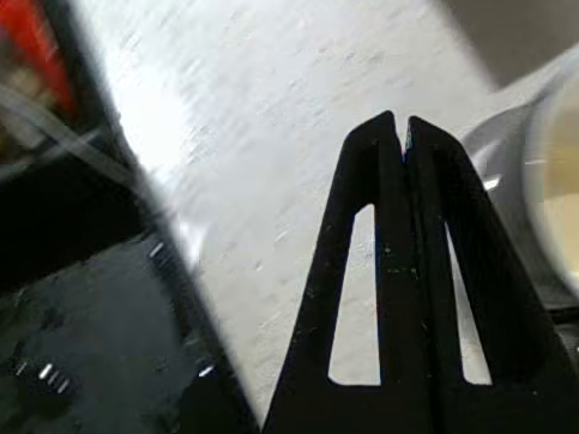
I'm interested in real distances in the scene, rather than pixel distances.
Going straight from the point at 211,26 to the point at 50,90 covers 90 millimetres.
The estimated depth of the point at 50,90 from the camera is 248 millimetres.
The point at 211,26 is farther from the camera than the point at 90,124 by 80 millimetres.
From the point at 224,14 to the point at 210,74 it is 27 millimetres.
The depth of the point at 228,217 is 303 millimetres.
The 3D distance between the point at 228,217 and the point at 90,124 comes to 80 millimetres.
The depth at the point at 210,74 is 313 millimetres.
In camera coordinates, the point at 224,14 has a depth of 319 millimetres.
